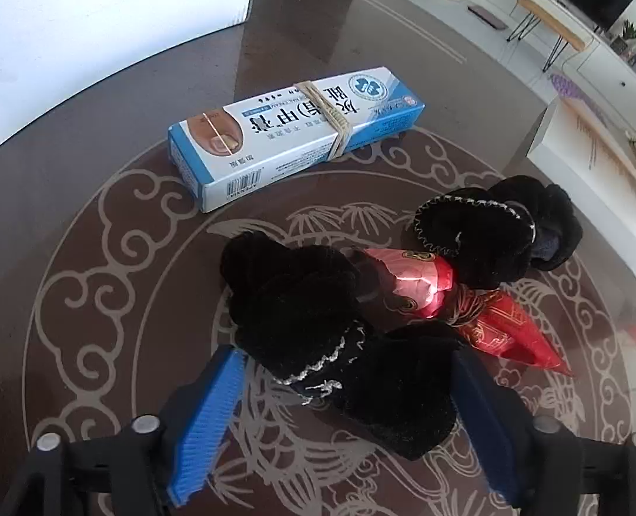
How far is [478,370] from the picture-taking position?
9.4 cm

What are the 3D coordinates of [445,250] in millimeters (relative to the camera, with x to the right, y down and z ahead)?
(60, -3, 165)

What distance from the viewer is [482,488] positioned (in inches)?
5.26

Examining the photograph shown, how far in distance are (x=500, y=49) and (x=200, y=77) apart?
2110mm

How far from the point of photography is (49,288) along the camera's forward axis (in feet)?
0.420

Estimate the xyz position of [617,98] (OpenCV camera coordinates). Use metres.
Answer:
(2.014, -1.103, 1.655)

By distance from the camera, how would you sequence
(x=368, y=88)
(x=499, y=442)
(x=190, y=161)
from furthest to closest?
(x=368, y=88) → (x=190, y=161) → (x=499, y=442)

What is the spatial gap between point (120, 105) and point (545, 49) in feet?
8.769

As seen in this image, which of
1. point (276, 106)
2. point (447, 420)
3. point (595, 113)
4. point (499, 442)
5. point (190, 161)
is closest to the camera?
point (499, 442)

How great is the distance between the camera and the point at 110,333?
129 mm

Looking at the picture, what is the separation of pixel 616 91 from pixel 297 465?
279.0 cm

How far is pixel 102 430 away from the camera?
0.365 feet

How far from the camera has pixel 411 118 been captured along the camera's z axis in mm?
212

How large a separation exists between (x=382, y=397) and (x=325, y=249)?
0.183ft

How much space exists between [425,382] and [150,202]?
141mm

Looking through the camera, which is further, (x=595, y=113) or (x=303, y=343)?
(x=595, y=113)

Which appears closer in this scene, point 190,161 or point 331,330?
point 331,330

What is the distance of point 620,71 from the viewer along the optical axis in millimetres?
1522

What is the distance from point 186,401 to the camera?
82mm

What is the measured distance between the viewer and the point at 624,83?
1.551 meters

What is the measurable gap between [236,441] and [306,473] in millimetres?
30

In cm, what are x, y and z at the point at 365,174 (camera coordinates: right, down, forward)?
(2.6, -4.7, 19.8)

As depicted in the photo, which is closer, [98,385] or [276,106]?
[98,385]
